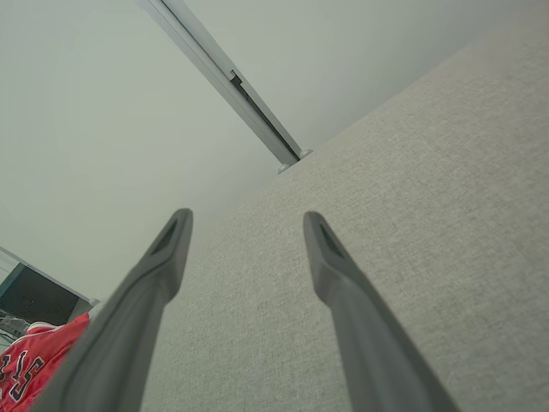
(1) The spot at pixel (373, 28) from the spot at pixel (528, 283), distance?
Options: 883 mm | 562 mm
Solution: 562 mm
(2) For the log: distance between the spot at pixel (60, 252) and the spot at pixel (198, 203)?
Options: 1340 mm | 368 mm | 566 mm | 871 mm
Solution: 566 mm
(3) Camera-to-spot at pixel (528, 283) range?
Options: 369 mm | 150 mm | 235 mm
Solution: 150 mm
